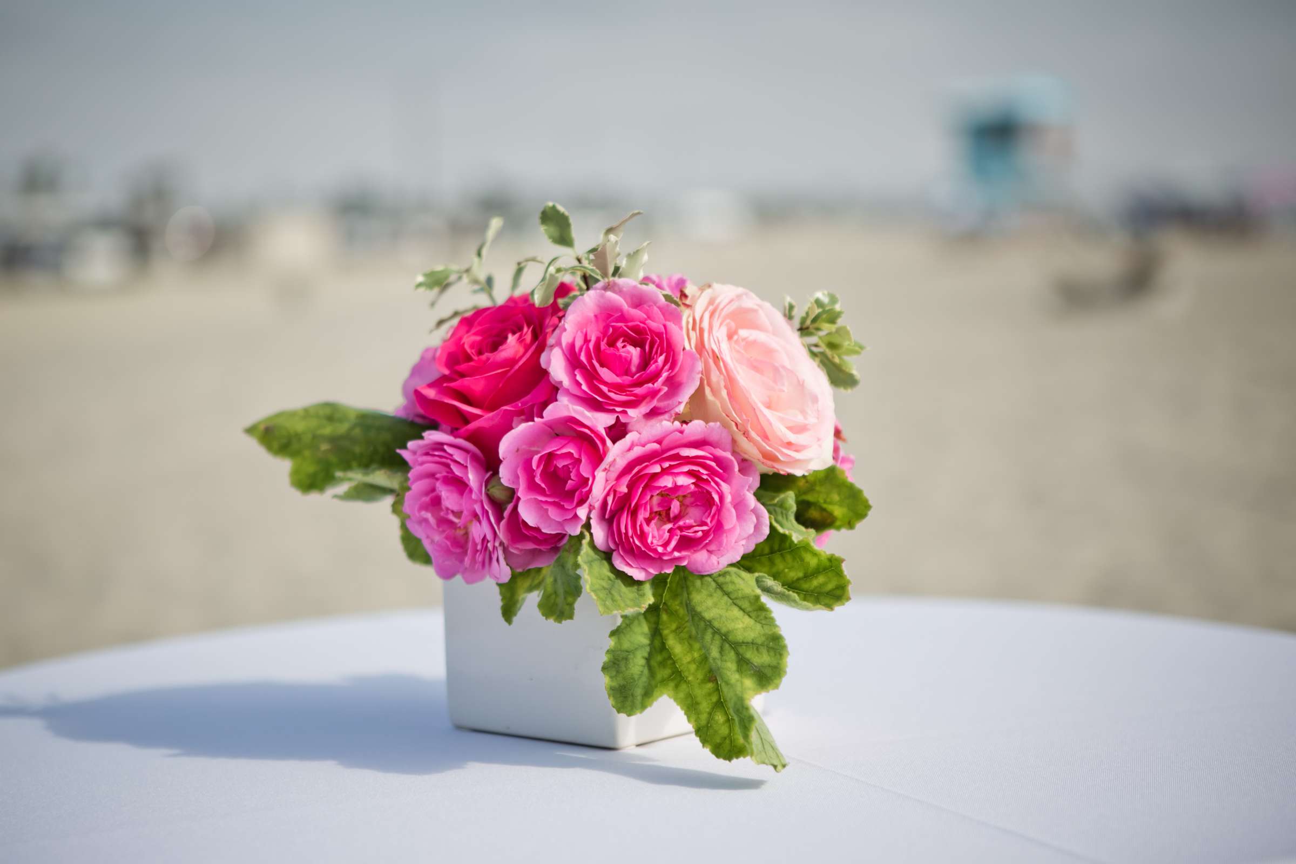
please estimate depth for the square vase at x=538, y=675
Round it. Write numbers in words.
seventy-nine centimetres
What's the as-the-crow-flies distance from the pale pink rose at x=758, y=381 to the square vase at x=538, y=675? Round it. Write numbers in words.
seventeen centimetres
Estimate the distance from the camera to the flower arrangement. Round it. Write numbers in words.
seventy-two centimetres
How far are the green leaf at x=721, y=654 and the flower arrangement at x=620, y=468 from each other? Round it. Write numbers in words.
nine centimetres
